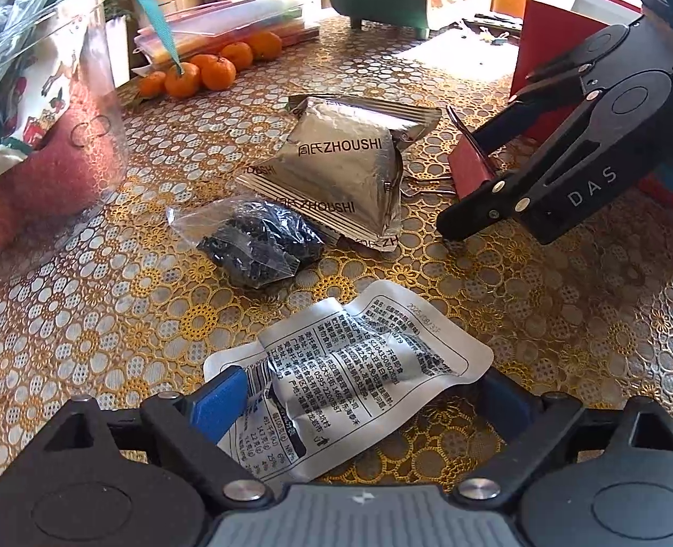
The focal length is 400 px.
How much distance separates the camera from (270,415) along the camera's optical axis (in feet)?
0.458

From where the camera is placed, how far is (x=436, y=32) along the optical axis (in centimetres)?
44.7

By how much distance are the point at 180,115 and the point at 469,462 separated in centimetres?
34.9

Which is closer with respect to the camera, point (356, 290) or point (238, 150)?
point (356, 290)

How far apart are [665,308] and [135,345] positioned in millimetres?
286

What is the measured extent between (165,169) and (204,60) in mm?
157

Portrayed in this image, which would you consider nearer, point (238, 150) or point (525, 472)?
point (525, 472)

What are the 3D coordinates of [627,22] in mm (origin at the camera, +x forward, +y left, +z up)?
(319, -352, 313)

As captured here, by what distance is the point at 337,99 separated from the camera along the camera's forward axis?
0.747 feet

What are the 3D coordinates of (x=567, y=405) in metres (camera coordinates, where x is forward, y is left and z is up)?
(0.082, -0.055, -0.032)

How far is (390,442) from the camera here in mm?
144

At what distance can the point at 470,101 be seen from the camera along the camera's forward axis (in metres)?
0.314

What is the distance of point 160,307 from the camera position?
193 mm

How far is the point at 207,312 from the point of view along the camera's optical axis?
18.9 centimetres

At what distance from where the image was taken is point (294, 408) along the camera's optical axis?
0.458 ft

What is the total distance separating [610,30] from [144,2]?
0.275 m

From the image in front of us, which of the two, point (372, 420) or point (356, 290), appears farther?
point (356, 290)

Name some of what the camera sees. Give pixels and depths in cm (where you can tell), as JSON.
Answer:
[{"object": "white printed sachet", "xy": [350, 375], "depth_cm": 14.5}, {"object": "red box", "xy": [570, 44]}, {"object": "silver ZHOUSHI packet", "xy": [345, 167], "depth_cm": 21.0}, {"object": "clip", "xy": [470, 164], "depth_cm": 21.6}]
